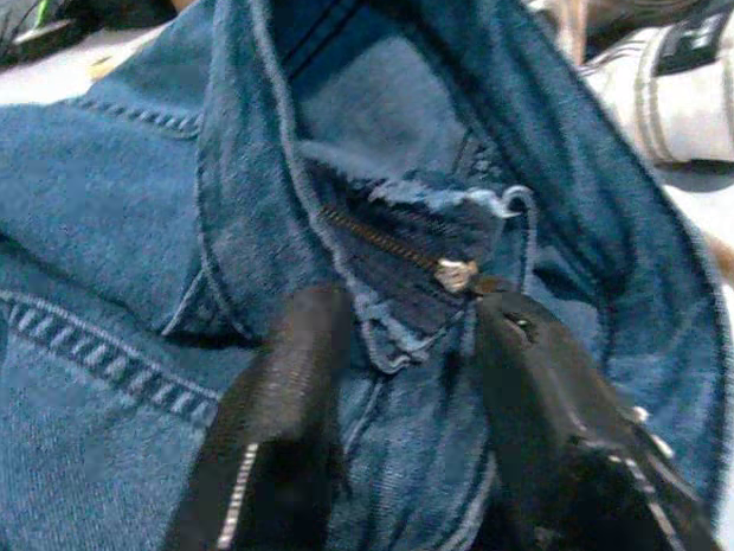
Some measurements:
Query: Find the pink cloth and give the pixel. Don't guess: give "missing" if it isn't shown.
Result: missing
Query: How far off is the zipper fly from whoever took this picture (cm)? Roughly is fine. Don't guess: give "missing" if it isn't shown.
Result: 11 centimetres
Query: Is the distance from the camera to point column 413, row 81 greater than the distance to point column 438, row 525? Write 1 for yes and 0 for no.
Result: 1
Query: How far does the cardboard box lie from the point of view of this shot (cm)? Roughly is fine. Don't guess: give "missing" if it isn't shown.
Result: missing
